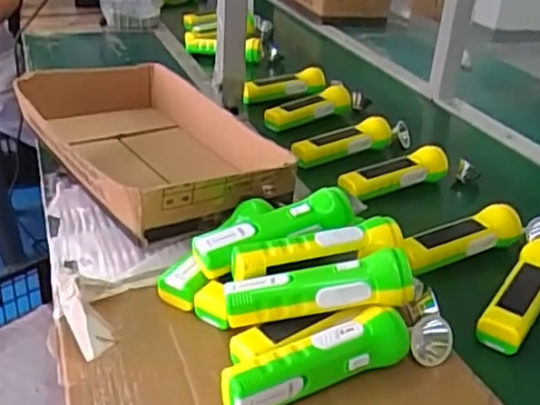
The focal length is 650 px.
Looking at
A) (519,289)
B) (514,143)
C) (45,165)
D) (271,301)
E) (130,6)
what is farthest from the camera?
(130,6)

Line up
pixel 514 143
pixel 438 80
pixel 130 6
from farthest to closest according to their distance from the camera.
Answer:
pixel 130 6
pixel 438 80
pixel 514 143

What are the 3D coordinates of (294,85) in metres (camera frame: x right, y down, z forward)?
(0.038, -0.180, 1.006)

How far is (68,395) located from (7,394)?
2.836 ft

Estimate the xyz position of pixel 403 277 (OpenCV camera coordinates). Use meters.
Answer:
(0.108, 0.061, 0.527)

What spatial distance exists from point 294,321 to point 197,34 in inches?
28.54

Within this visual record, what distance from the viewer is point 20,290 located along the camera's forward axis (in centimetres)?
138.8

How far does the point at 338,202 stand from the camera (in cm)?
62.0

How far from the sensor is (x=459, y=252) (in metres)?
0.663

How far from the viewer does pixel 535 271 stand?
0.612m

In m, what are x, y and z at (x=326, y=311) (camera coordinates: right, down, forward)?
(0.047, 0.090, 0.542)

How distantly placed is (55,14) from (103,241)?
2.087ft

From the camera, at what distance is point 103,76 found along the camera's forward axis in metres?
0.864

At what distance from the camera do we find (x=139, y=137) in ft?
2.923

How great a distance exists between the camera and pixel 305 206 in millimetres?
613

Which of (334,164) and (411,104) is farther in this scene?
(411,104)

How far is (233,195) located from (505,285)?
28.5cm

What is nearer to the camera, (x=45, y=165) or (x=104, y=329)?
(x=104, y=329)

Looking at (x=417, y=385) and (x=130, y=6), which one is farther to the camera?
(x=130, y=6)

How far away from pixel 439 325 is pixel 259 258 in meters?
0.164

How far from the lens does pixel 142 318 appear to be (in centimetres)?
60.2

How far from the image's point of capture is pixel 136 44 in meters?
1.180

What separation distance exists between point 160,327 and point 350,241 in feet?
0.612
